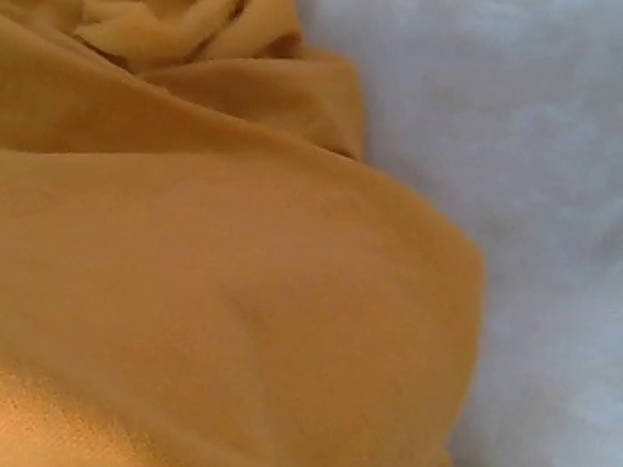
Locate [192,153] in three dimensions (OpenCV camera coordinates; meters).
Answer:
(-0.038, -0.025, 0.218)

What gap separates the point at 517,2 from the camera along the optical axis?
239 millimetres

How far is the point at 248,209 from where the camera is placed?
0.607 feet

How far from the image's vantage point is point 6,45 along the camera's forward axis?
23.8cm

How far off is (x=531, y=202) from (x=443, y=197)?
0.028m

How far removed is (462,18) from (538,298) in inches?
3.84

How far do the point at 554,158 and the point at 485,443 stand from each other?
0.092m

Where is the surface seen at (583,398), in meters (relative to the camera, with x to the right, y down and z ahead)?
(0.081, 0.050, 0.214)

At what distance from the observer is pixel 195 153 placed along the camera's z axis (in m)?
0.217

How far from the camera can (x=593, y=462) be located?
210 mm

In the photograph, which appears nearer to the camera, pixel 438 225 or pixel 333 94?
pixel 438 225

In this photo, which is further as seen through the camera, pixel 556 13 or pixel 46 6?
pixel 46 6

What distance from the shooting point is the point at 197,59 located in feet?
0.792

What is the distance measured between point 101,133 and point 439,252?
0.117m

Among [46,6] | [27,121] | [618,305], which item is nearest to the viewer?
[618,305]

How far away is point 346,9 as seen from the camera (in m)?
0.252

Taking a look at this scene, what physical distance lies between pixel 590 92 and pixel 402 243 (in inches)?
3.28

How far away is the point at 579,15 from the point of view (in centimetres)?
23.3

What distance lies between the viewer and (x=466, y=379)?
198 mm

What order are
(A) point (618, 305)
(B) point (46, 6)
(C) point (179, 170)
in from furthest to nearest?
(B) point (46, 6) > (A) point (618, 305) > (C) point (179, 170)

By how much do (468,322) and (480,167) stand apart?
0.187 ft

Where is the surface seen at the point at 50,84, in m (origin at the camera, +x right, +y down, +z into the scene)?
(-0.090, -0.051, 0.234)

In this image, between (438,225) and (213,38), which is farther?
(213,38)
